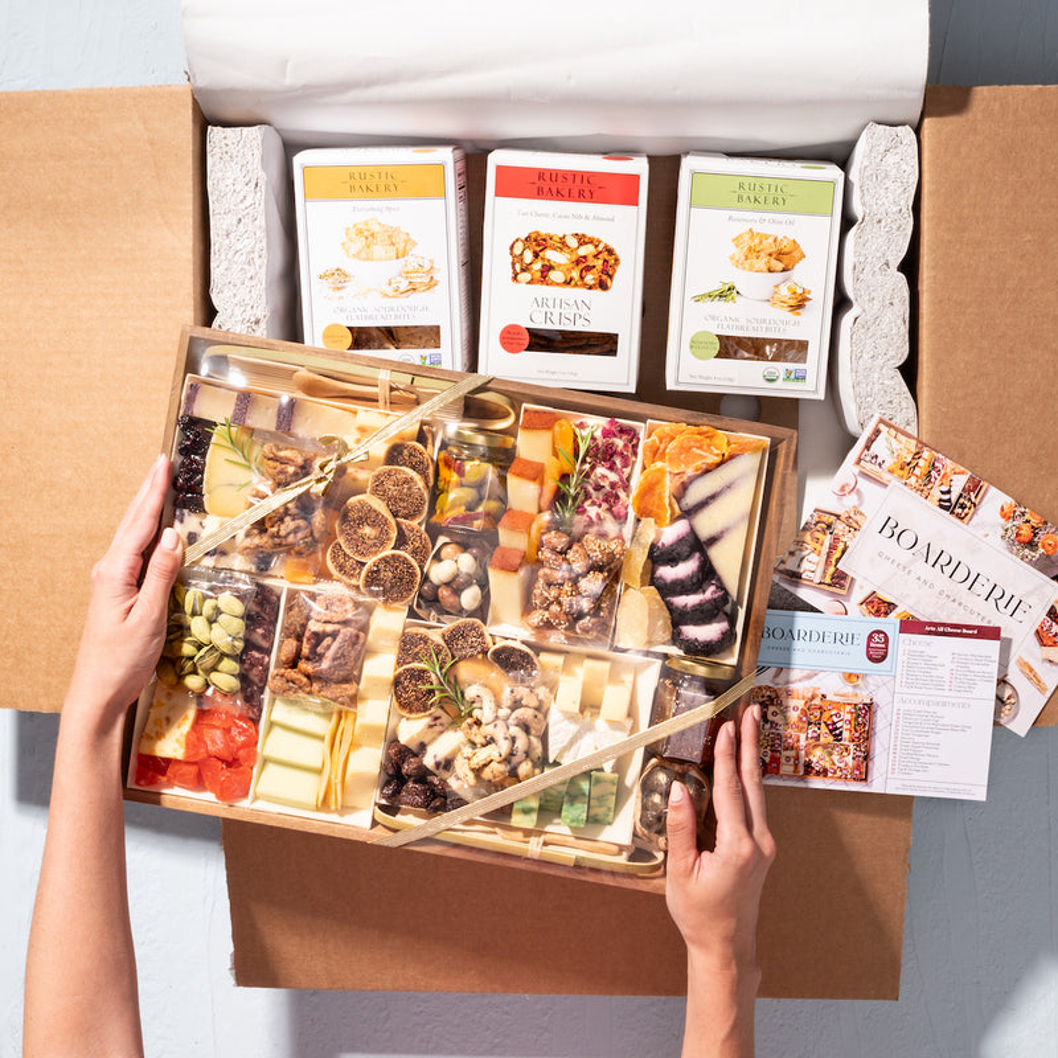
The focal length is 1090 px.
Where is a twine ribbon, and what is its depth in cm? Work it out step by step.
Location: (570, 769)
Edge pixels: (372, 843), (761, 671)
Size in pixels = √((761 - 372)² + (843 - 671)²) = 425 px
True size ≈ 30.0 cm
Depth = focal length · true size / size in pixels = 1090 · 30.0 / 425 = 76.9 cm
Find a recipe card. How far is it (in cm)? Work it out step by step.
Location: (877, 705)
Edge pixels: (753, 692), (991, 716)
Size in pixels = √((991 - 753)² + (716 - 692)²) = 239 px
True size ≈ 18.7 cm
Depth = focal length · true size / size in pixels = 1090 · 18.7 / 239 = 85.3 cm
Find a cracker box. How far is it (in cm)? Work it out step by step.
Location: (754, 275)
Edge pixels: (743, 392), (762, 159)
Size in pixels = √((762 - 743)² + (392 - 159)²) = 234 px
True size ≈ 17.6 cm
Depth = focal length · true size / size in pixels = 1090 · 17.6 / 234 = 82.0 cm
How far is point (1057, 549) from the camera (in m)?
0.830
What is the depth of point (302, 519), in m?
0.781
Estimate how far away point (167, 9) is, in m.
0.936
